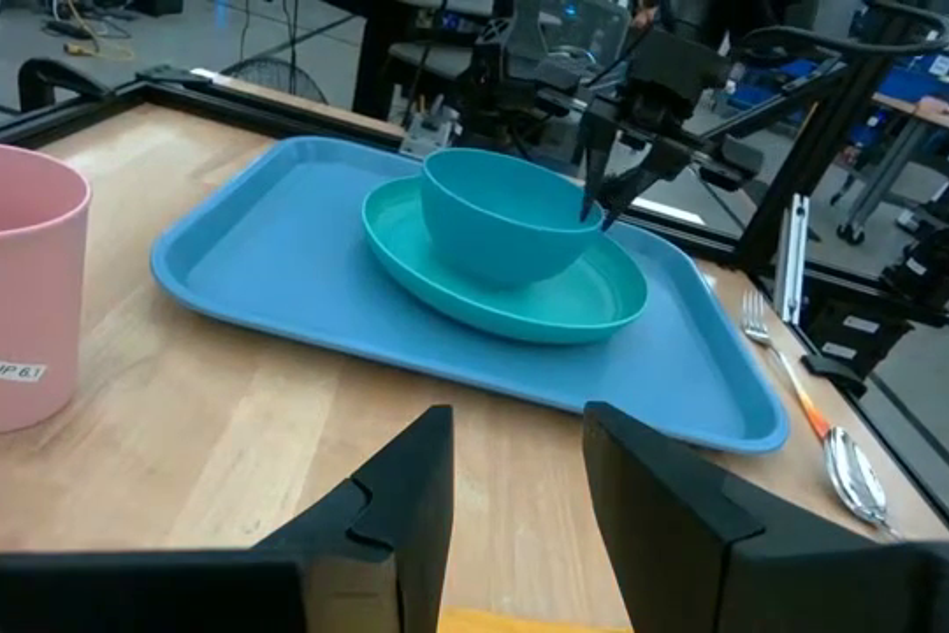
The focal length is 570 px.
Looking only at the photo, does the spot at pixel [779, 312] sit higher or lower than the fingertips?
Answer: The spot at pixel [779, 312] is higher in the photo.
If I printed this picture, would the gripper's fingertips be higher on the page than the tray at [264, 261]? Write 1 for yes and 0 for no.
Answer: 0.
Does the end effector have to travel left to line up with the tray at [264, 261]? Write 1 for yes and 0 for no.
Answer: 1
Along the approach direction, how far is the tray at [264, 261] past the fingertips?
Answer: The remaining forward travel before the fingers are even with the tray at [264, 261] is 32 cm.
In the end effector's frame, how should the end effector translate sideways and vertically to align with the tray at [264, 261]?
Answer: In the end effector's frame, pointing the fingers straight at the tray at [264, 261] calls for a shift of 16 cm to the left and 5 cm down.
